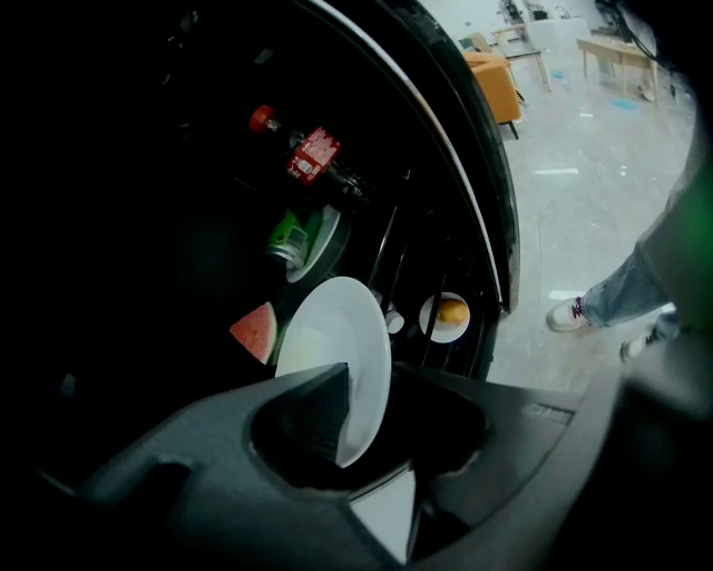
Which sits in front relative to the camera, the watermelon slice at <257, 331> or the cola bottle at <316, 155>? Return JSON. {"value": "cola bottle"}
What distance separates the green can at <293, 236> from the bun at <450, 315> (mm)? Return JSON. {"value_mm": 422}
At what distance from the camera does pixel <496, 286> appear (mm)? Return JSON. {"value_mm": 398}
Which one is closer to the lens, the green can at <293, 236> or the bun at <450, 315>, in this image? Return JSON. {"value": "green can"}
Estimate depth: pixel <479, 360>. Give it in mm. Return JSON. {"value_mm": 478}
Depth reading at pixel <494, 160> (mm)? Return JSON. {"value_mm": 136}
